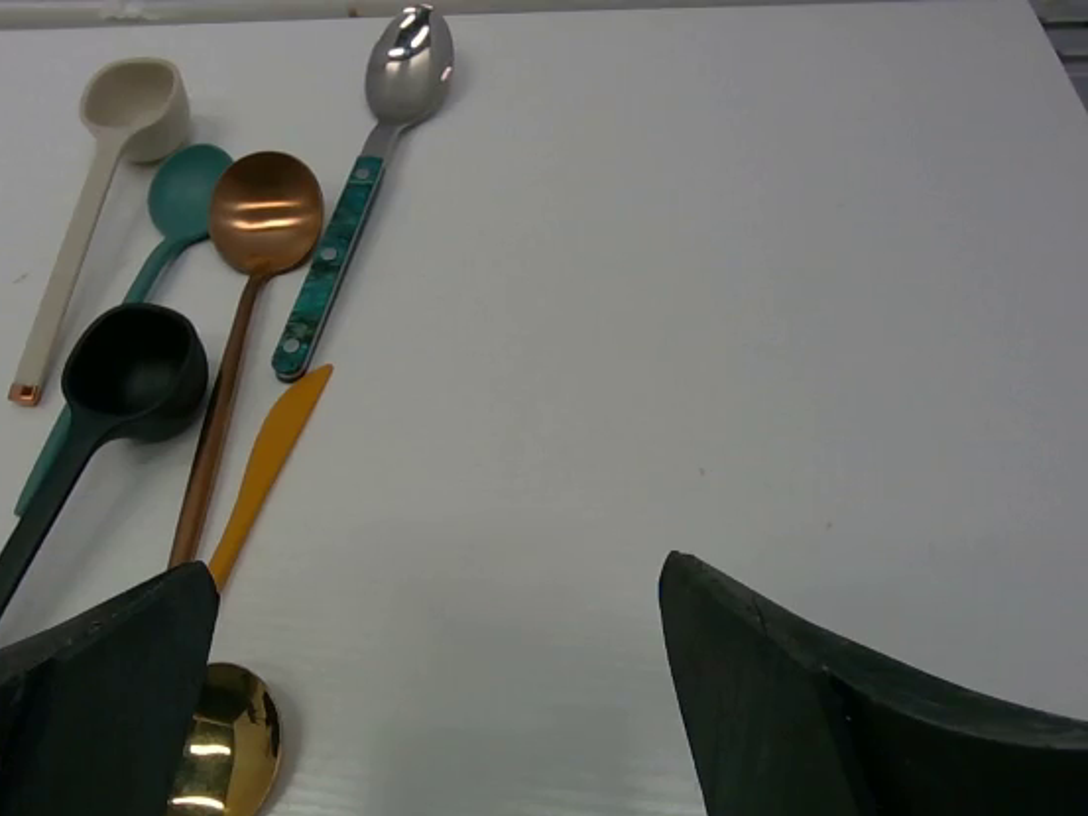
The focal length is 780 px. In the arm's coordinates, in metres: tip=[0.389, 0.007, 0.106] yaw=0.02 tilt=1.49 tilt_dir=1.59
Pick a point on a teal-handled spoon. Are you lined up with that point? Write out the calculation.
Teal-handled spoon: pixel (180, 195)
Going straight down, the gripper lands at: (469, 719)
Gap right in the picture ~ -0.118 m
Gap up in the picture ~ 0.216 m
Picture right, in the arm's axes = (cos(yaw), sin(yaw)) = (cos(0.02), sin(0.02)) = (1.000, 0.020)
Picture up, in the arm's axes = (-sin(yaw), cos(yaw)) = (-0.020, 1.000)
Move = gap right * picture right + gap up * picture up = -0.118 * (1.000, 0.020) + 0.216 * (-0.020, 1.000) = (-0.122, 0.214) m
Goal = tip + move = (0.389, 0.007) + (-0.122, 0.214) = (0.267, 0.221) m
Distance to move = sqrt((-0.122)**2 + 0.214**2) = 0.246 m
Lined up (within 0.02 m)? 0.246 >= 0.02, so no
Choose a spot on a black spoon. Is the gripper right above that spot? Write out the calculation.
Black spoon: pixel (136, 372)
Going straight down, the gripper lands at: (469, 719)
Gap right in the picture ~ -0.118 m
Gap up in the picture ~ 0.122 m
Picture right, in the arm's axes = (cos(yaw), sin(yaw)) = (cos(0.02), sin(0.02)) = (1.000, 0.020)
Picture up, in the arm's axes = (-sin(yaw), cos(yaw)) = (-0.020, 1.000)
Move = gap right * picture right + gap up * picture up = -0.118 * (1.000, 0.020) + 0.122 * (-0.020, 1.000) = (-0.120, 0.120) m
Goal = tip + move = (0.389, 0.007) + (-0.120, 0.120) = (0.269, 0.127) m
Distance to move = sqrt((-0.120)**2 + 0.120**2) = 0.170 m
Lined up (within 0.02 m)? 0.170 >= 0.02, so no
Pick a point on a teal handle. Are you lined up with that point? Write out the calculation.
Teal handle: pixel (337, 244)
Going straight down, the gripper lands at: (469, 719)
Gap right in the picture ~ -0.049 m
Gap up in the picture ~ 0.187 m
Picture right, in the arm's axes = (cos(yaw), sin(yaw)) = (cos(0.02), sin(0.02)) = (1.000, 0.020)
Picture up, in the arm's axes = (-sin(yaw), cos(yaw)) = (-0.020, 1.000)
Move = gap right * picture right + gap up * picture up = -0.049 * (1.000, 0.020) + 0.187 * (-0.020, 1.000) = (-0.053, 0.186) m
Goal = tip + move = (0.389, 0.007) + (-0.053, 0.186) = (0.336, 0.193) m
Distance to move = sqrt((-0.053)**2 + 0.186**2) = 0.193 m
Lined up (within 0.02 m)? 0.193 >= 0.02, so no
